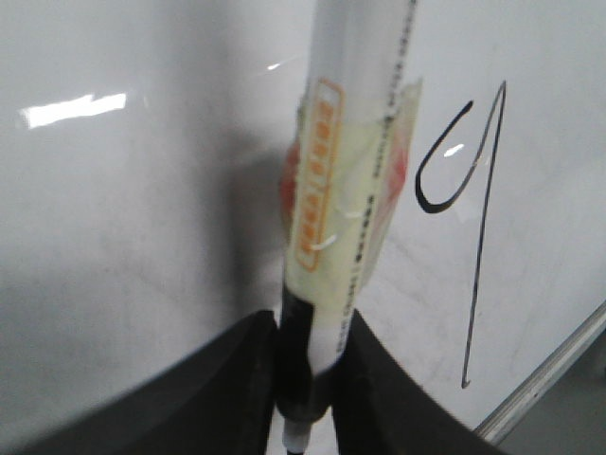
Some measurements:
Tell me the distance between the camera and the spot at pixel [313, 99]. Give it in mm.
~67 mm

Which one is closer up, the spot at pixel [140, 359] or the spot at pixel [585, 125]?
The spot at pixel [140, 359]

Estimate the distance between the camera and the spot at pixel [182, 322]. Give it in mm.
~103 mm

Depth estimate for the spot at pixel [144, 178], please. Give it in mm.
~90 mm

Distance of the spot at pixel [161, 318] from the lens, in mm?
~99 mm

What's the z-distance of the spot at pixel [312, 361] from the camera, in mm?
~91 mm

